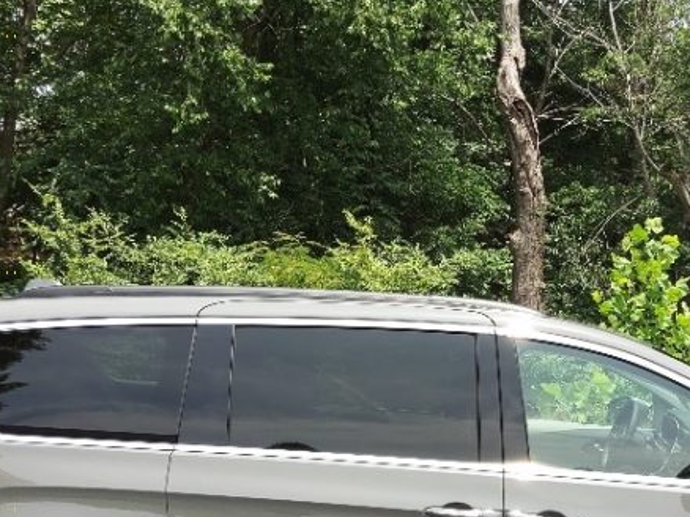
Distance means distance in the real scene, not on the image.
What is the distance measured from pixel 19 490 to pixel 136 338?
68 cm

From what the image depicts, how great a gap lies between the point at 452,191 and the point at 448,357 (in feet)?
63.0

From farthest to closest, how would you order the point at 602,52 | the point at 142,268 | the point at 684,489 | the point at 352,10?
the point at 602,52, the point at 352,10, the point at 142,268, the point at 684,489

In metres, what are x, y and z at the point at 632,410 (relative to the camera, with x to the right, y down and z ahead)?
(1.06, 0.56, 4.40)

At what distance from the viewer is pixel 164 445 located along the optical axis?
14.3ft

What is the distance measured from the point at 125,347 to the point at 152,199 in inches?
655

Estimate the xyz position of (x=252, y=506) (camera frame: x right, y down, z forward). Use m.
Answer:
(-0.32, 0.86, 4.23)

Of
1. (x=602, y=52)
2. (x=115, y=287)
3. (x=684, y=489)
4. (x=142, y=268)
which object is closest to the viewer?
(x=684, y=489)

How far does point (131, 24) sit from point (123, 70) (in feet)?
2.82

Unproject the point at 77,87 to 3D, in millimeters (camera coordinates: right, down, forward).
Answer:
(-4638, -2978, 21723)

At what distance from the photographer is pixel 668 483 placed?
13.7 feet

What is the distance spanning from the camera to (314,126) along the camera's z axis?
2250 centimetres

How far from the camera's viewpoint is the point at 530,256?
22.9 metres

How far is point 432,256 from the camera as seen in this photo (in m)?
23.2

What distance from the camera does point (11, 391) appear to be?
14.9 ft

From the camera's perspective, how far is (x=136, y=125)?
20593 mm

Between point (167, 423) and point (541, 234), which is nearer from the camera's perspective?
point (167, 423)

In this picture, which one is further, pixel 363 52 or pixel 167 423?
pixel 363 52

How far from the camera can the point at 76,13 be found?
23101 mm

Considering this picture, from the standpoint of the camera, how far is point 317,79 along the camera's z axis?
22.8 metres

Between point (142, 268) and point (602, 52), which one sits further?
point (602, 52)

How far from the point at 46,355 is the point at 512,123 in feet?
64.8

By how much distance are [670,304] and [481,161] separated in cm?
1713
